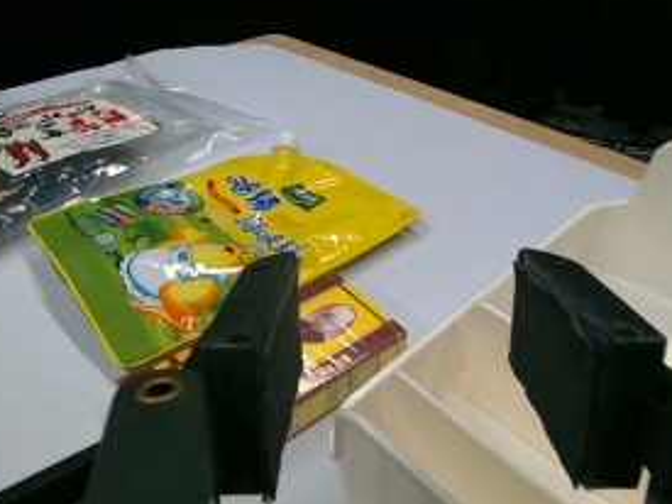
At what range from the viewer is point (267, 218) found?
0.354 metres

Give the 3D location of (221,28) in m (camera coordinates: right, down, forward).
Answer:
(-0.272, -0.532, 1.277)

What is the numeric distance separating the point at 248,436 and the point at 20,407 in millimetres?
228

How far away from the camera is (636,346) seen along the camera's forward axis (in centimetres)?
6.7

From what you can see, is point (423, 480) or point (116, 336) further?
point (116, 336)

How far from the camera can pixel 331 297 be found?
273 millimetres

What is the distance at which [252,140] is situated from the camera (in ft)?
1.498

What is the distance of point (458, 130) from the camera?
1.556 feet

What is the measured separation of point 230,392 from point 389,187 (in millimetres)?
338

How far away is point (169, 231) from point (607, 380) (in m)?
0.287

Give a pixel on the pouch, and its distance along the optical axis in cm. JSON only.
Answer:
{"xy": [213, 238], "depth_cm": 32.1}

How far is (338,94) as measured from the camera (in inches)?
21.18

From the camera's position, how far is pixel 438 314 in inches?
11.59

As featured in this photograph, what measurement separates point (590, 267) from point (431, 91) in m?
0.334

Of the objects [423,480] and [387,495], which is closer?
[423,480]

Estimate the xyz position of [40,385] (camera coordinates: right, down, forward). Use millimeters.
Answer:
(-142, 64, 261)

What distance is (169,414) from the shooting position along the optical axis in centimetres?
6.4

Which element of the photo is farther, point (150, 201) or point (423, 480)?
point (150, 201)
